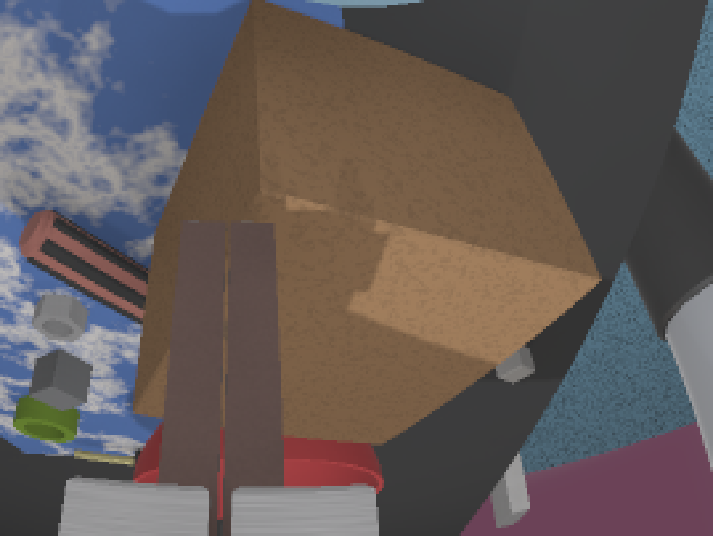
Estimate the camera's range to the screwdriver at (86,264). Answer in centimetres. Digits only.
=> 21.7
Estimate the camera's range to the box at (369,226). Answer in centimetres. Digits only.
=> 12.0
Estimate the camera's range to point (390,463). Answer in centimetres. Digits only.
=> 53.7
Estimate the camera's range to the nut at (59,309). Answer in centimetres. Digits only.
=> 26.0
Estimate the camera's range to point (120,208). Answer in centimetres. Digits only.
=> 22.2
